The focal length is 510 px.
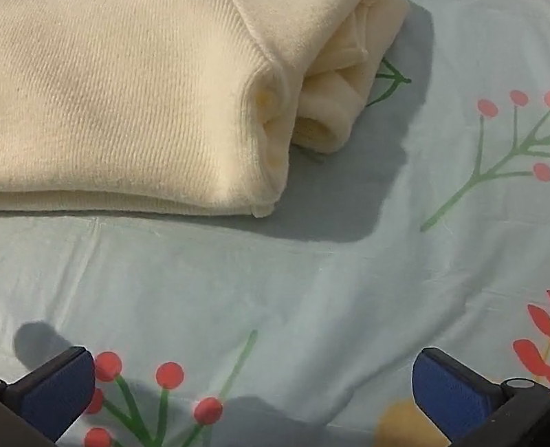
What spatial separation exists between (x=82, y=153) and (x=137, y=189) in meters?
0.029

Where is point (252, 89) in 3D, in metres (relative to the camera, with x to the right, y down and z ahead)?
(-0.008, -0.051, 0.192)

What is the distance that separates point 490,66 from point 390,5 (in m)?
0.070

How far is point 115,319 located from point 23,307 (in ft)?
0.146

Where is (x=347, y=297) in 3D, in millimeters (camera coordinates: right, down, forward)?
(30, 30, 207)

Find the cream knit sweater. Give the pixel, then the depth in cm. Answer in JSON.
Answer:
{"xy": [122, 56], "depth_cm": 22.4}

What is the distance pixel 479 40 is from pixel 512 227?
5.18 inches

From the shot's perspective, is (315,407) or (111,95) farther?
(111,95)

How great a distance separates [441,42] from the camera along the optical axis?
28.6 cm

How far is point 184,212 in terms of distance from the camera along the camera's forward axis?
0.223 m

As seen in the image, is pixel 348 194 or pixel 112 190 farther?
pixel 348 194

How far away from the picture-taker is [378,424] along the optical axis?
0.598ft

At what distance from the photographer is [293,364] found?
0.630 feet

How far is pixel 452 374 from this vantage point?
0.371 feet

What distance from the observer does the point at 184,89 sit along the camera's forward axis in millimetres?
219

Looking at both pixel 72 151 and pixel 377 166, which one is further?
pixel 377 166

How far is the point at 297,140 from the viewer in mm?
240

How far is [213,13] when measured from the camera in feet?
0.731
